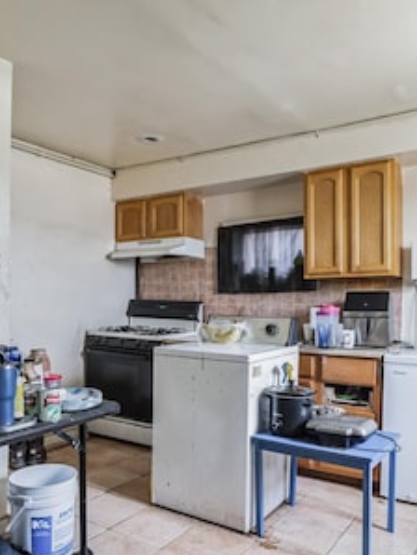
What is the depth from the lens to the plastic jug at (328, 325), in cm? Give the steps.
Edges: (328, 303), (328, 348)
Actual size across the view ≈ 33.9 cm
Size in the image = 348 − 303 = 45 px
Focal length ≈ 470 px
Depth = focal length × actual size ÷ size in the image = 470 × 33.9 ÷ 45 = 354.1 cm
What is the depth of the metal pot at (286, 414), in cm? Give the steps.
Edges: (259, 411), (314, 411)
Actual size across the view ≈ 28.2 cm
Size in the image = 314 − 259 = 55 px
Depth = focal length × actual size ÷ size in the image = 470 × 28.2 ÷ 55 = 241.0 cm
